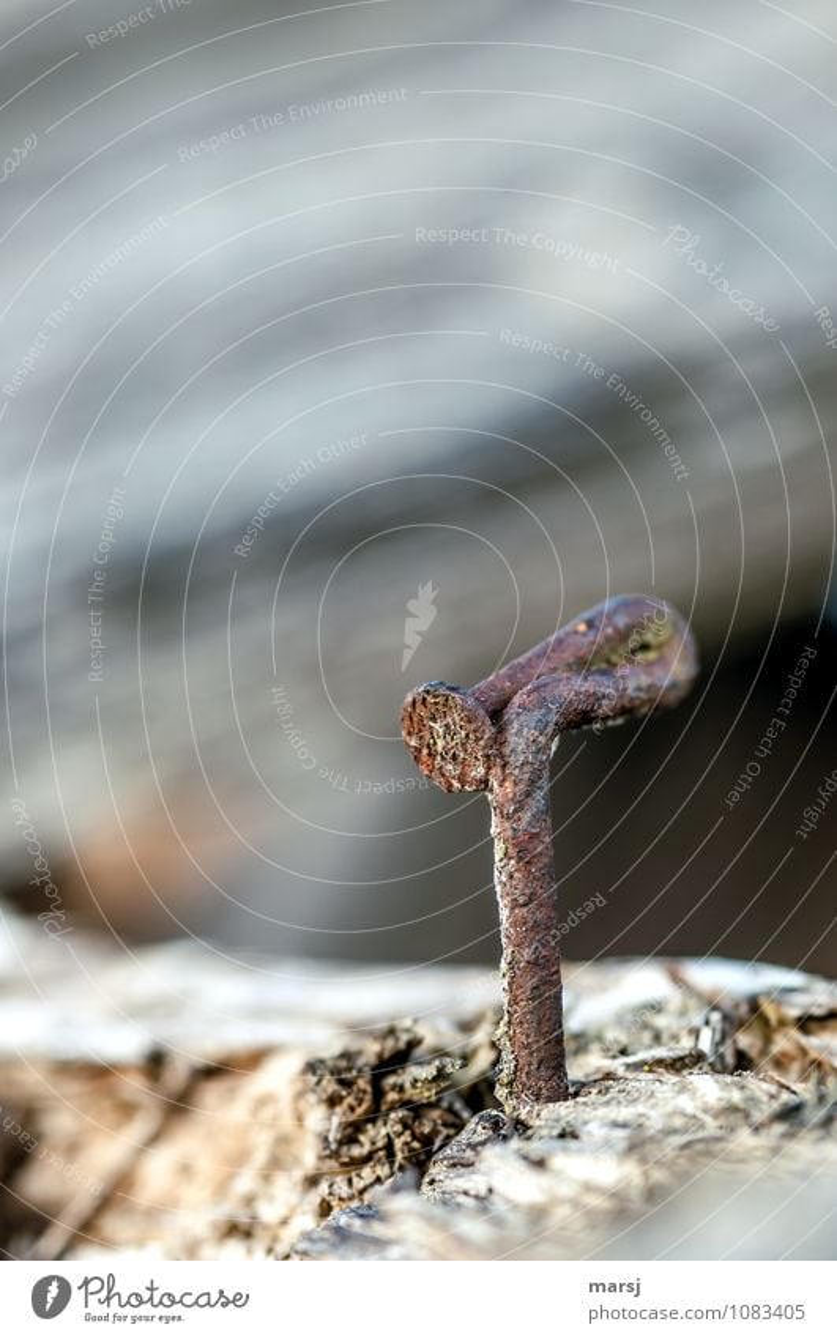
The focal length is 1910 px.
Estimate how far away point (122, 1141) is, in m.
0.151
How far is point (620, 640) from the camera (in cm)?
12.8
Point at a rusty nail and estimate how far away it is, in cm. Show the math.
Pixel: (516, 785)
Edge pixels: (502, 1102), (582, 615)
Span in pixels = sqrt((582 - 502)**2 + (1102 - 615)**2) = 494 px
Real span ~ 3.2 cm
Depth = focal length * real span / span in pixels = 1910 * 3.2 / 494 = 12.4 cm
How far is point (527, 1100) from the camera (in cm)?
12.4
